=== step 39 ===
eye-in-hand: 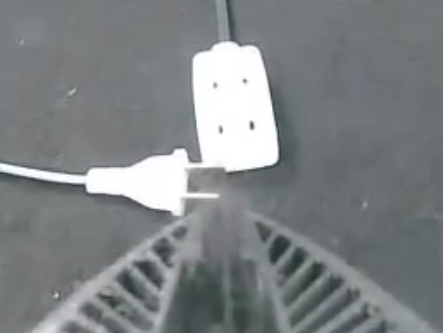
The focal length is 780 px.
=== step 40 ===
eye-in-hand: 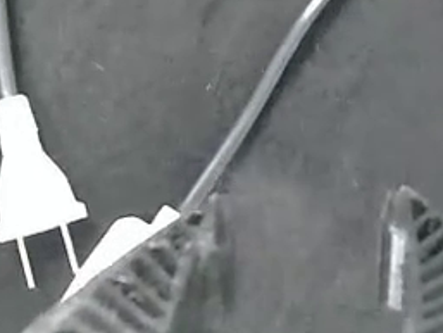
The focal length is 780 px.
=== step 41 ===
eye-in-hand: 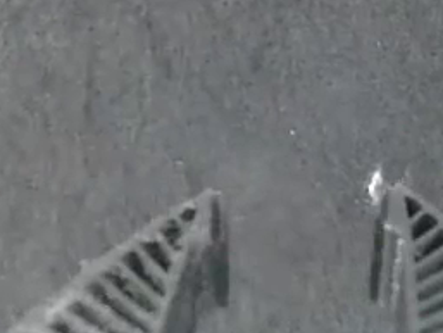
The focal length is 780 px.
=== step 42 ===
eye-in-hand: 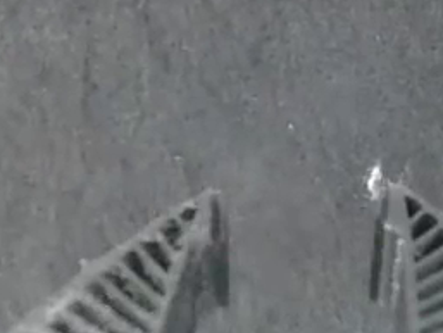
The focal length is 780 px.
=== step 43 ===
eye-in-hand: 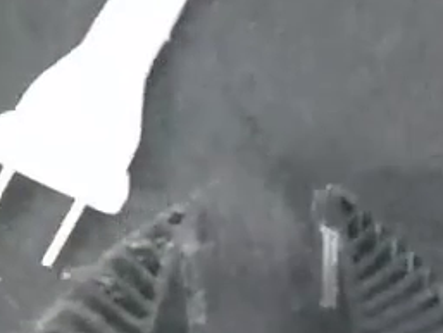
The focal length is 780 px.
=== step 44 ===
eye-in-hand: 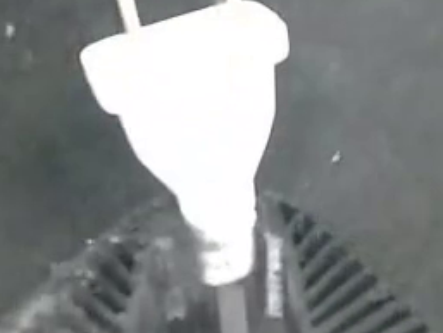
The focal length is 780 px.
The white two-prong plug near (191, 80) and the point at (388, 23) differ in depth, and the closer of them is the white two-prong plug near (191, 80).
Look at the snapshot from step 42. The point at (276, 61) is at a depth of 22 centimetres.
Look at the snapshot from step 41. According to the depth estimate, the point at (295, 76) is 22 centimetres from the camera.
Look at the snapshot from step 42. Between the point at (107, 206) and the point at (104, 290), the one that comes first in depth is the point at (104, 290).
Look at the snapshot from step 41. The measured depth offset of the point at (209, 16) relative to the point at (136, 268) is 11 centimetres.
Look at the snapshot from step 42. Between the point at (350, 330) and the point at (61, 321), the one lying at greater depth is the point at (350, 330).
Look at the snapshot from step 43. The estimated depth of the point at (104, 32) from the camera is 13 centimetres.
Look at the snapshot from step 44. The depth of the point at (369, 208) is 15 centimetres.
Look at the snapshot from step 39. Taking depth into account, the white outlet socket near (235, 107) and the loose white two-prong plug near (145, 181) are 5 centimetres apart.
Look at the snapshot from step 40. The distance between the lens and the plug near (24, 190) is 23 centimetres.
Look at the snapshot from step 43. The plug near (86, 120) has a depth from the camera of 13 centimetres.
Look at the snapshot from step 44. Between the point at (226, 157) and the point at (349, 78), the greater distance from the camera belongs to the point at (349, 78).
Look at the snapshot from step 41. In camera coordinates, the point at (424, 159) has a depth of 21 centimetres.
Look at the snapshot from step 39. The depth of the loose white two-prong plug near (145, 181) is 30 centimetres.
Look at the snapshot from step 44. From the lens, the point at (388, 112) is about 15 centimetres away.
